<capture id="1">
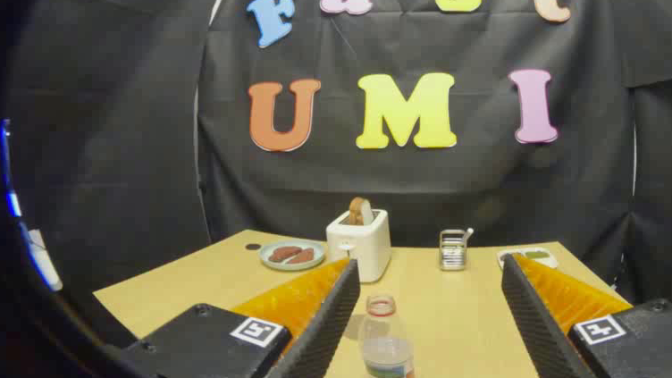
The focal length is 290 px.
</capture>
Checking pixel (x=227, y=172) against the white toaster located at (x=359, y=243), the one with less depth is the white toaster located at (x=359, y=243).
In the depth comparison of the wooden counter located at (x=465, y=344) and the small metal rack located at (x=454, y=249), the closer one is the wooden counter.
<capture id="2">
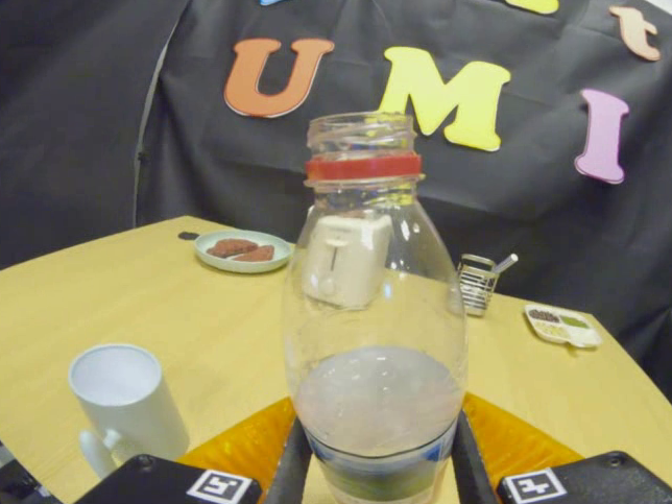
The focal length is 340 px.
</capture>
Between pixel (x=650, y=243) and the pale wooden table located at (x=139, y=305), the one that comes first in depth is the pale wooden table located at (x=139, y=305).
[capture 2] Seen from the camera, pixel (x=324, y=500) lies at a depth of 19.8 centimetres.
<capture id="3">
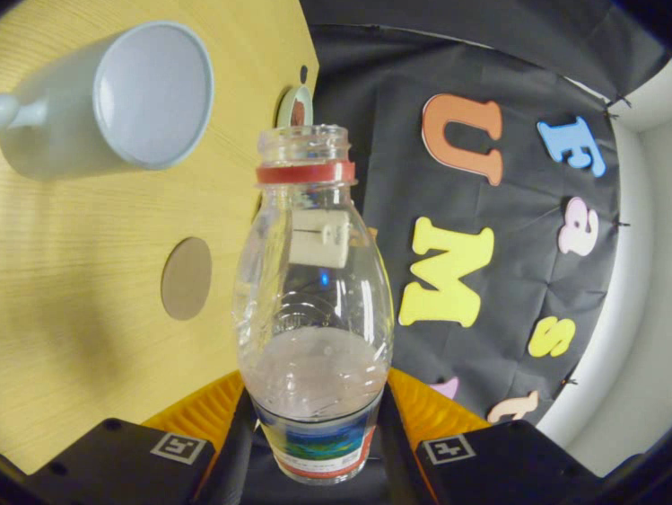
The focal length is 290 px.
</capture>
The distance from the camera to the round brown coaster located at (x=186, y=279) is 34.9 centimetres.
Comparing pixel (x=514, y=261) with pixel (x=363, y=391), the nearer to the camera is pixel (x=363, y=391).
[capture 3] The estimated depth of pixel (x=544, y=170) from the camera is 87.0 centimetres.
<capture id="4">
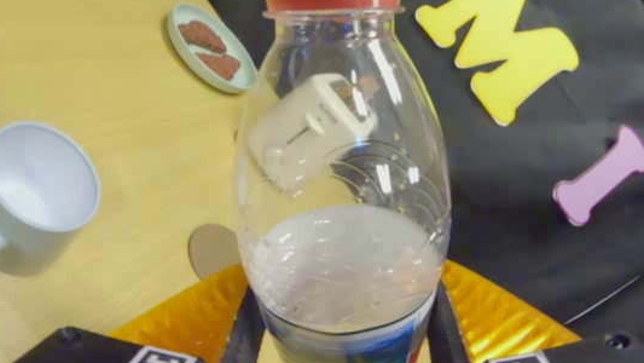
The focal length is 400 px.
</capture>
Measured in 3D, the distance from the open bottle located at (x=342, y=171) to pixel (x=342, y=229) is 1.7 centimetres.
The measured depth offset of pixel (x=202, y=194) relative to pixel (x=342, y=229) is 39.3 centimetres.
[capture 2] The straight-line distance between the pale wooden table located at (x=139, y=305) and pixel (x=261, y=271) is 25.5 centimetres.
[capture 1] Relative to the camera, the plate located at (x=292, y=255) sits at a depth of 87.8 centimetres.
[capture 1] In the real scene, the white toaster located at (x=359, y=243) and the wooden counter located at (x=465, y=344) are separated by 34.5 centimetres, point to point.
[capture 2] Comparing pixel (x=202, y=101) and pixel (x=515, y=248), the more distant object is pixel (x=202, y=101).
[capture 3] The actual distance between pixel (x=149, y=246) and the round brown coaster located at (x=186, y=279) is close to 9.4 centimetres.
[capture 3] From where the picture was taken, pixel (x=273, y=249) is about 8.7 centimetres away.
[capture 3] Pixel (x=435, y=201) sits 84.3 centimetres from the camera.
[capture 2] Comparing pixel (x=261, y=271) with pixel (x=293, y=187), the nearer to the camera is pixel (x=261, y=271).
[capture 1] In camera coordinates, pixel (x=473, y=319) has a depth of 48.2 centimetres.
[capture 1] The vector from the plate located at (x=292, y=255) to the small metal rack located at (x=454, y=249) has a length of 47.2 centimetres.
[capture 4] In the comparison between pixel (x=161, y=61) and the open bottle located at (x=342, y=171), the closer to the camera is the open bottle located at (x=342, y=171).
